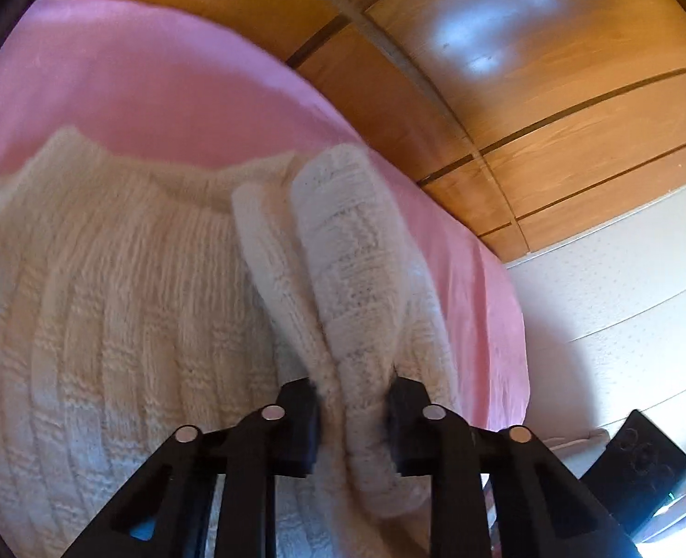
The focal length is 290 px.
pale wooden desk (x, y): Not in this picture
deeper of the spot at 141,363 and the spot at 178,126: spot at 178,126
